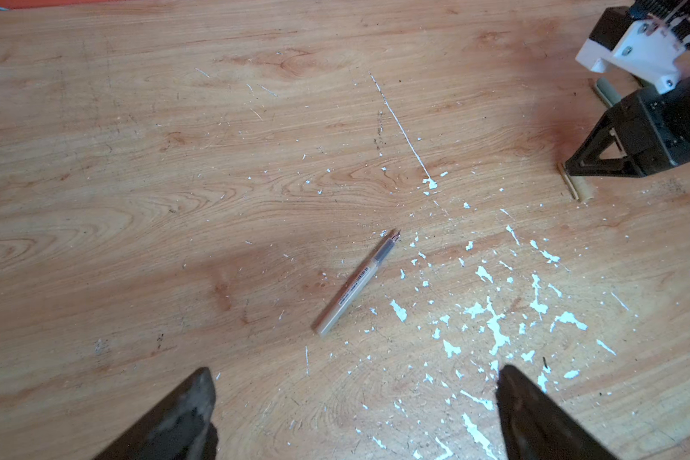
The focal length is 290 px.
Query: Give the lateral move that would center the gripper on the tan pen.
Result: right: 1.4 cm
